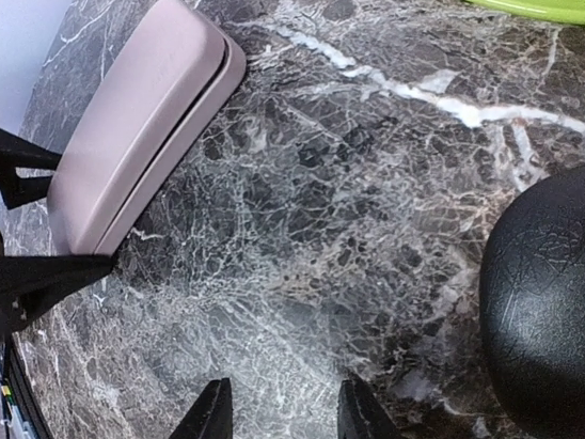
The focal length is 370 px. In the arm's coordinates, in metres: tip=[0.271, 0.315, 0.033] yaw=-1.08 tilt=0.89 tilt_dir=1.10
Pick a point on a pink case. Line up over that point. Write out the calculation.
Pink case: pixel (178, 69)
Where the gripper would land: (328, 380)
Offset right in the picture ≈ -0.052 m
Offset up in the picture ≈ 0.123 m
Picture right, in the arm's axes = (cos(yaw), sin(yaw)) = (cos(-1.08), sin(-1.08)) = (0.471, -0.882)
Picture up, in the arm's axes = (-sin(yaw), cos(yaw)) = (0.882, 0.471)
Move = offset right × picture right + offset up × picture up = -0.052 × (0.471, -0.882) + 0.123 × (0.882, 0.471) = (0.084, 0.104) m
New position = tip + move = (0.271, 0.315) + (0.084, 0.104) = (0.355, 0.419) m
Distance to move = √(0.084² + 0.104²) = 0.134 m
Already lined up (within 0.02 m)? 0.134 ≥ 0.02, so no
